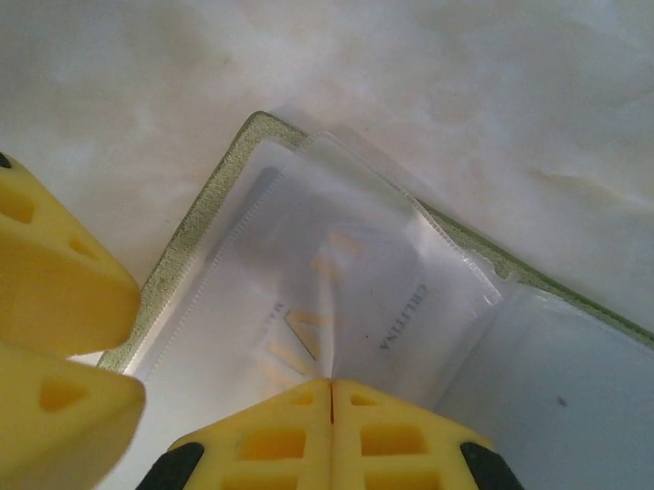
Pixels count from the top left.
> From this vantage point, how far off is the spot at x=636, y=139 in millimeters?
98 millimeters
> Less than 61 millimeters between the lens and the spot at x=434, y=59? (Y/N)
N
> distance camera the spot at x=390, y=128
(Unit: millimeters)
103 millimeters
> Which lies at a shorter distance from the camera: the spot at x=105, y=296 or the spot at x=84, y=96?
The spot at x=105, y=296
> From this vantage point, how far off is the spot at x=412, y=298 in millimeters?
94 millimeters
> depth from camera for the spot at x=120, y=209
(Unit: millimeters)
108 millimeters
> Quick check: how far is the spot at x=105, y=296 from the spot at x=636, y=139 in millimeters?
125 millimeters
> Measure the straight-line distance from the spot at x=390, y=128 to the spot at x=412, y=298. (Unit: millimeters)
44 millimeters
